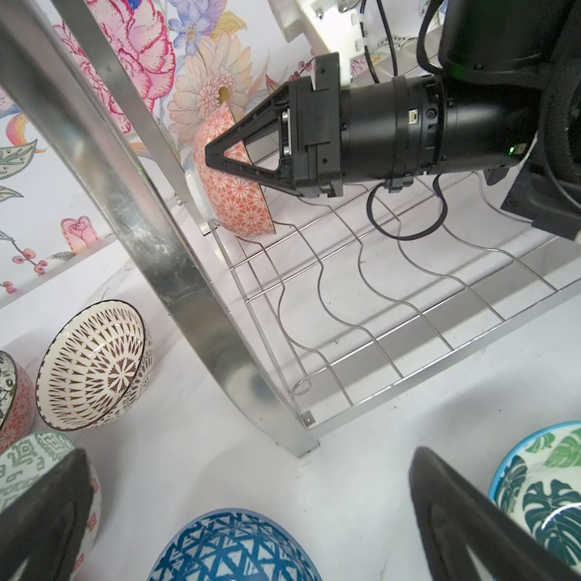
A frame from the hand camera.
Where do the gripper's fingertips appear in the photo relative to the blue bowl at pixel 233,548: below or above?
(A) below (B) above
(B) above
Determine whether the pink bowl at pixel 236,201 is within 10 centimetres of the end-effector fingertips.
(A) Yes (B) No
(B) No
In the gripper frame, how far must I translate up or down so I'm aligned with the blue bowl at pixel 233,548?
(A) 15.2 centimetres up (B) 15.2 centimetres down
(B) 15.2 centimetres down
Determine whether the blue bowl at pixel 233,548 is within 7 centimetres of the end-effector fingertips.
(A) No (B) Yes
(A) No
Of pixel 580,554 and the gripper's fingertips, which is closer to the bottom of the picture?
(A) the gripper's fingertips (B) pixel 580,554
(B) pixel 580,554
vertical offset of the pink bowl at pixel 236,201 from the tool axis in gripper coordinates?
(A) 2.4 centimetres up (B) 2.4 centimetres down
(A) 2.4 centimetres up
